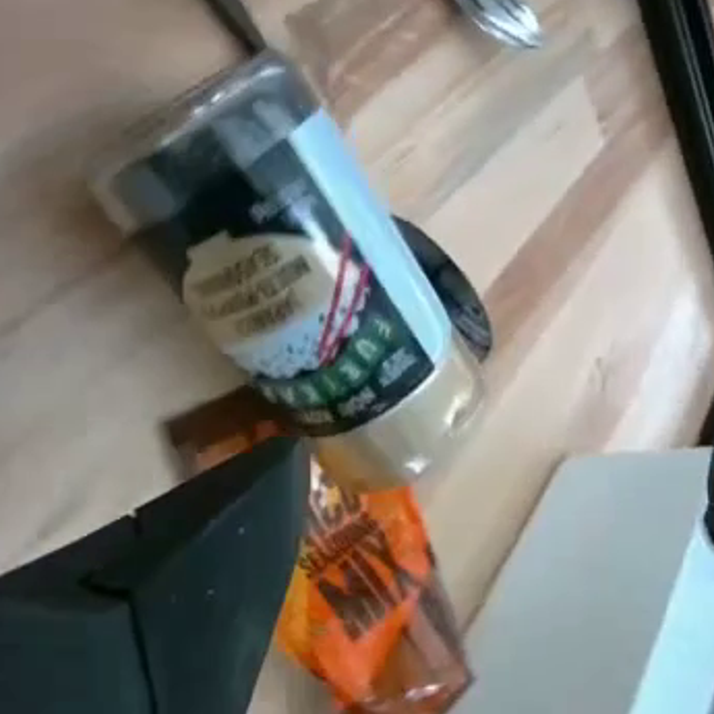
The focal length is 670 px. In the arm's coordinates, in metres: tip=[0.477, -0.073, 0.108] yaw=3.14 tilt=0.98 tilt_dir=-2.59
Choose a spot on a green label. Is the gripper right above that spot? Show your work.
Green label: pixel (365, 385)
Spot straight below the gripper: (148, 443)
Error right in the image ≈ 0.034 m
Error up in the image ≈ 0.016 m
Image right, in the arm's axes = (cos(yaw), sin(yaw)) = (cos(3.14), sin(3.14)) = (-1.000, 0.002)
Image up, in the arm's axes = (-sin(yaw), cos(yaw)) = (-0.002, -1.000)
Move = error right · image right + error up · image up = 0.034 · (-1.000, 0.002) + 0.016 · (-0.002, -1.000) = (-0.034, -0.016) m
Target = tip + move = (0.477, -0.073) + (-0.034, -0.016) = (0.443, -0.089) m
Length of the move = √((-0.034)² + (-0.016)²) = 0.038 m
Lined up (within 0.02 m)? 0.038 ≥ 0.02, so no
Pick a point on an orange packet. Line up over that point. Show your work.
Orange packet: pixel (367, 582)
Spot straight below the gripper: (148, 443)
Error right in the image ≈ 0.063 m
Error up in the image ≈ -0.046 m
Image right, in the arm's axes = (cos(yaw), sin(yaw)) = (cos(3.14), sin(3.14)) = (-1.000, 0.002)
Image up, in the arm's axes = (-sin(yaw), cos(yaw)) = (-0.002, -1.000)
Move = error right · image right + error up · image up = 0.063 · (-1.000, 0.002) + (-0.046) · (-0.002, -1.000) = (-0.063, 0.046) m
Target = tip + move = (0.477, -0.073) + (-0.063, 0.046) = (0.414, -0.027) m
Length of the move = √((-0.063)² + 0.046²) = 0.078 m
Lined up to begin with (within 0.02 m)? 0.078 ≥ 0.02, so no
